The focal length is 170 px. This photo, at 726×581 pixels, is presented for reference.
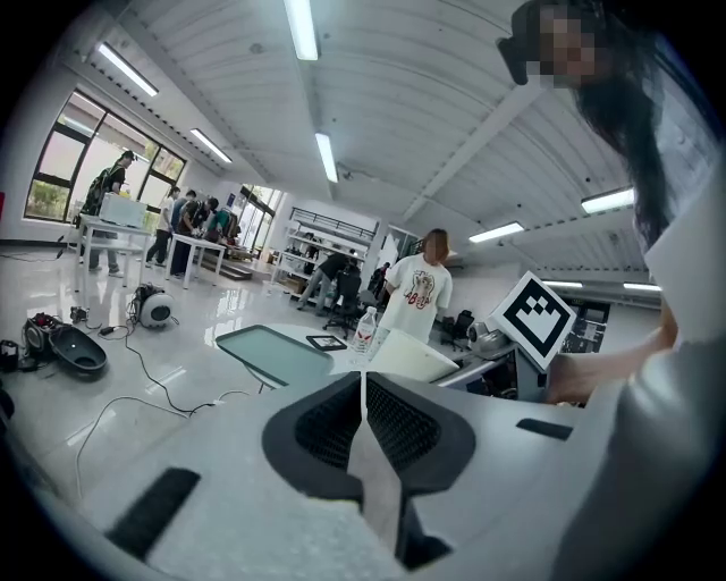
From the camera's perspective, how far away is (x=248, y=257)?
4.791 m

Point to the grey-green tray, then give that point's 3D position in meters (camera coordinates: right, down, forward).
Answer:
(269, 354), at (-0.292, 0.201, 0.471)

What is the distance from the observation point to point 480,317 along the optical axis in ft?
14.109

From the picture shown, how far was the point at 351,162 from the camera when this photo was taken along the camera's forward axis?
8.525 ft

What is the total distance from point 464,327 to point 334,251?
13.129 feet

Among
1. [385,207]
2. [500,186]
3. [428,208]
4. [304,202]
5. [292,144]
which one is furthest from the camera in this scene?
[304,202]

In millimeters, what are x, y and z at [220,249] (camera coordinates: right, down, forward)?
(-2540, -720, 2478)

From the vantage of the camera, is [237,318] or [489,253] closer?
[237,318]

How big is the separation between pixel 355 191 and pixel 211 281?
3577 millimetres

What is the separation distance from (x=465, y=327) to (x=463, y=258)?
202.8cm

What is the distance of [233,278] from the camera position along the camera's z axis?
341.5 cm

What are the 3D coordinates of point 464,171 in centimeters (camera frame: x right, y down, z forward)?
(139.4, -163.9, 190.7)

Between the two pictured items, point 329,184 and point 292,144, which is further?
point 329,184

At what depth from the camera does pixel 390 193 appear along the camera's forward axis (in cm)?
321.7

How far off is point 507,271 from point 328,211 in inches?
209.62

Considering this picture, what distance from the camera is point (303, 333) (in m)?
0.738

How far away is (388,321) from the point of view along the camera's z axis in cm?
125.9

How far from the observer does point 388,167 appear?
2440 mm
